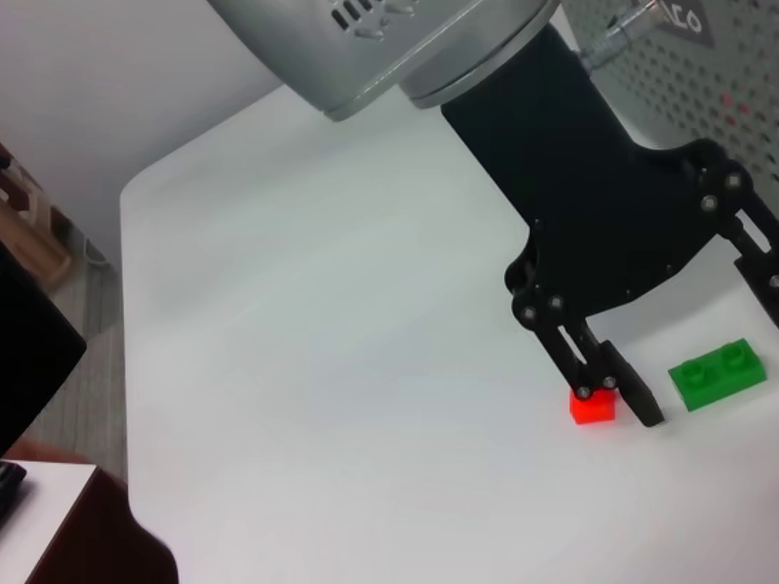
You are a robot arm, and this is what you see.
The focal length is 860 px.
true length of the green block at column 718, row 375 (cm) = 3.1
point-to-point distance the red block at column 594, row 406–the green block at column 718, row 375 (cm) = 4.8
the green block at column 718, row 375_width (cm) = 1.8
